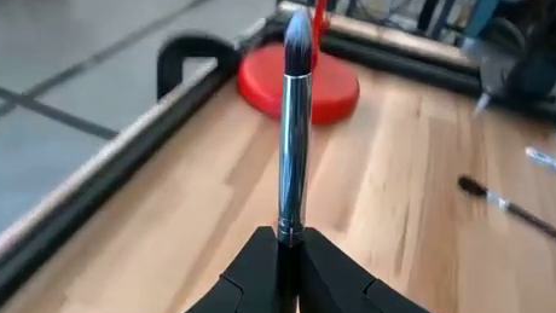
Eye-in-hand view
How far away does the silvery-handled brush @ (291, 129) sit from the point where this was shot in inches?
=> 3.5 inches
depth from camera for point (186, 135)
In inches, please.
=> 15.4 inches
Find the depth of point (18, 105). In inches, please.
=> 69.6 inches
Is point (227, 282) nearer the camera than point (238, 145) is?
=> yes
